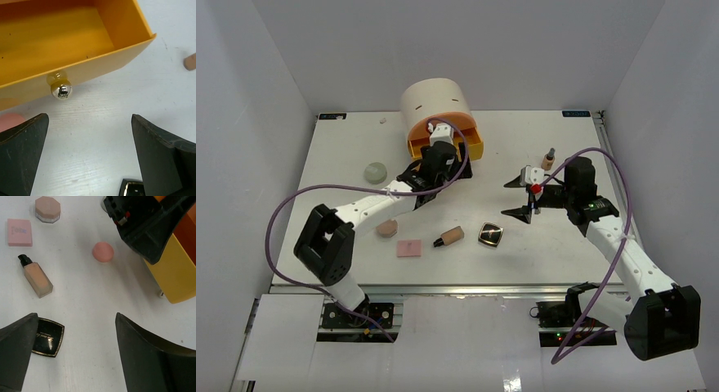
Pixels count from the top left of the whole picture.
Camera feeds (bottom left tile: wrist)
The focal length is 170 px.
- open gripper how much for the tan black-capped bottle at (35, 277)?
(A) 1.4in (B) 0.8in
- A
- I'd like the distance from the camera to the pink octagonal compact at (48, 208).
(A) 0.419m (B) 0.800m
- A
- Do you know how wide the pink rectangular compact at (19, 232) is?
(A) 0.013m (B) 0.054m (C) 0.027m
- B
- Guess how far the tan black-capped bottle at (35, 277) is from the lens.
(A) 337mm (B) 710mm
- A
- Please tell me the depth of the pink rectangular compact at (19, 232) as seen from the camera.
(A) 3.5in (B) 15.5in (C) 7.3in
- B
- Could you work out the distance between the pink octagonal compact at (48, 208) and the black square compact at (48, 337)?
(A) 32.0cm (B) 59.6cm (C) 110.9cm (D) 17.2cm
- A
